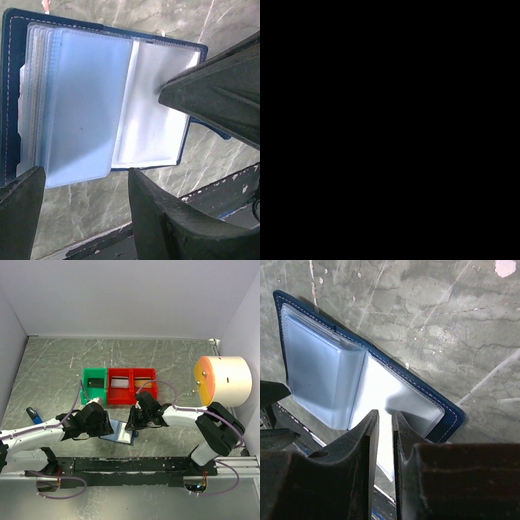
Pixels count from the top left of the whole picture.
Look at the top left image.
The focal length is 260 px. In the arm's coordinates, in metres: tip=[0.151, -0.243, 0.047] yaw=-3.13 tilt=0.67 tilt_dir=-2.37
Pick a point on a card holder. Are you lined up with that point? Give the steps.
Card holder: pixel (10, 114)
Going straight down, the gripper lands at: (81, 159)
Offset right in the image ≈ -0.037 m
Offset up in the image ≈ 0.031 m
Image right, in the arm's axes = (cos(yaw), sin(yaw)) = (cos(-3.13), sin(-3.13)) = (-1.000, -0.012)
Image up, in the arm's axes = (-sin(yaw), cos(yaw)) = (0.012, -1.000)
Move = offset right × image right + offset up × image up = -0.037 × (-1.000, -0.012) + 0.031 × (0.012, -1.000) = (0.037, -0.031) m
New position = tip + move = (0.151, -0.243) + (0.037, -0.031) = (0.188, -0.274) m
Distance to move = √(0.037² + (-0.031)²) = 0.048 m
Lined up (within 0.02 m)? 0.048 ≥ 0.02, so no
